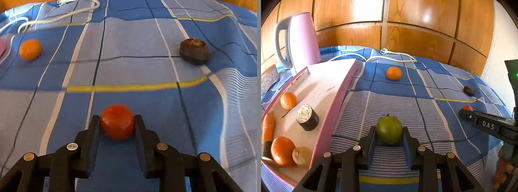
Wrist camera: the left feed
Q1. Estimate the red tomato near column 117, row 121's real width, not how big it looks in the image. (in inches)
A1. 1.1 in

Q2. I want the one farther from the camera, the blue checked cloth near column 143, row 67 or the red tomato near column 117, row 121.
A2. the blue checked cloth

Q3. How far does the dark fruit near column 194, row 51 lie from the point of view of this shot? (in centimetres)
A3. 15.7 cm

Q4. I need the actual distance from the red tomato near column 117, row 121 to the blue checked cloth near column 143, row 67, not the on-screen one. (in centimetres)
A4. 8.6 cm

